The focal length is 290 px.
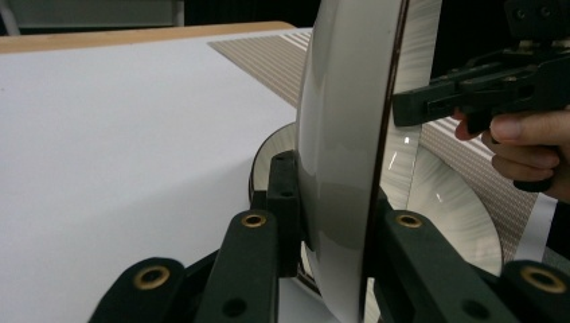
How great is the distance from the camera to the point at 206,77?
14.22 inches

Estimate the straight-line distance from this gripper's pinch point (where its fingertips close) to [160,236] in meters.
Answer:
0.128

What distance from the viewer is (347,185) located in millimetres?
69

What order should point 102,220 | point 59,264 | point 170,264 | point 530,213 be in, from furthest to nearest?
point 530,213
point 102,220
point 59,264
point 170,264

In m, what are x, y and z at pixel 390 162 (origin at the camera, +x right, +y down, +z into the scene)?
(0.078, 0.001, 0.213)

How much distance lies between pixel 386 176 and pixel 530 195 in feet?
0.726

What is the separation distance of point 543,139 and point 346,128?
0.632ft

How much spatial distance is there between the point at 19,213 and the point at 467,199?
32.0 cm

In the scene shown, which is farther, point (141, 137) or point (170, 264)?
point (141, 137)

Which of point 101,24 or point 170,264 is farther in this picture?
point 101,24

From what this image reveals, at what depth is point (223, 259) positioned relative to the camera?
6.1 cm

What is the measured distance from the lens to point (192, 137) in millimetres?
271

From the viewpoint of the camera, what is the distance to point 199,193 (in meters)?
0.225

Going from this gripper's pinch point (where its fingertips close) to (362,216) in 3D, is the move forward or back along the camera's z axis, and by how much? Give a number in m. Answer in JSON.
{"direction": "back", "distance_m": 0.043}

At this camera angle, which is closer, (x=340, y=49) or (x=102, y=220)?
(x=340, y=49)

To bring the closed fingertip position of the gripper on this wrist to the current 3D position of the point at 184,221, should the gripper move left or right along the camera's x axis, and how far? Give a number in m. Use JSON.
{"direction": "left", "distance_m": 0.080}

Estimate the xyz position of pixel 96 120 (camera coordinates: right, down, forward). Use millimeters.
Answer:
(-169, -37, 260)

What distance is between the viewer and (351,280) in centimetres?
7.4

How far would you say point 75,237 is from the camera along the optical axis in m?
0.177

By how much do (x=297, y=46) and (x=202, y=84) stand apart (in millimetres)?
225

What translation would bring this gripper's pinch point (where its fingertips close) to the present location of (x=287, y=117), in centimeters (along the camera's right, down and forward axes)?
(-0.7, -5.6, 22.0)

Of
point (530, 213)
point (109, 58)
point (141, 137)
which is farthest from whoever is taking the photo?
point (109, 58)

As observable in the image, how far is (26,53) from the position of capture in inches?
12.59

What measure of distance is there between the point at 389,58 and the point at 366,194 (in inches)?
1.20

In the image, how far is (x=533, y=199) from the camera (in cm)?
31.0

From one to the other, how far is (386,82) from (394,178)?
164mm

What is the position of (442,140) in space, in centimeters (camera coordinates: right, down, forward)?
(20.3, -2.6, 36.9)
